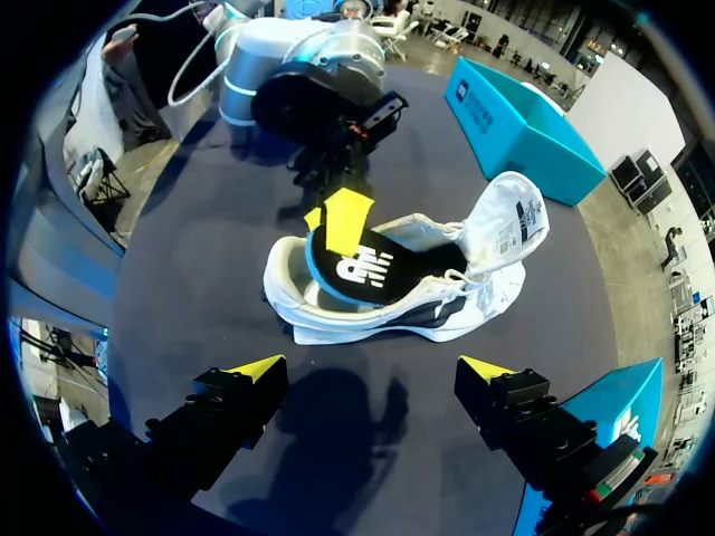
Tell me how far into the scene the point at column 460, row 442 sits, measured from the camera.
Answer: 21 cm
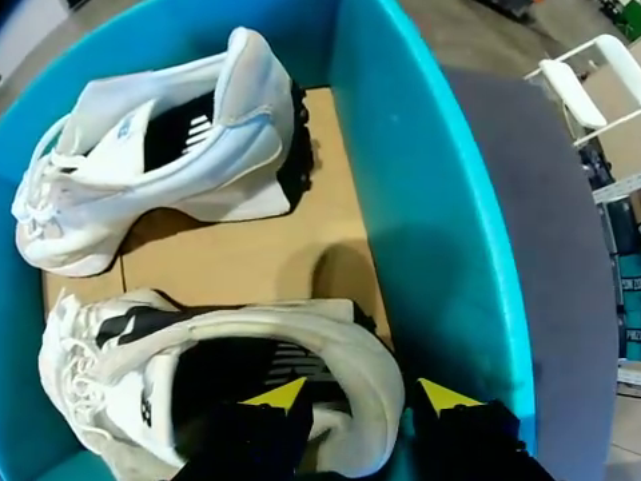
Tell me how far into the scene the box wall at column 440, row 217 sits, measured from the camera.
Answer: 10 cm
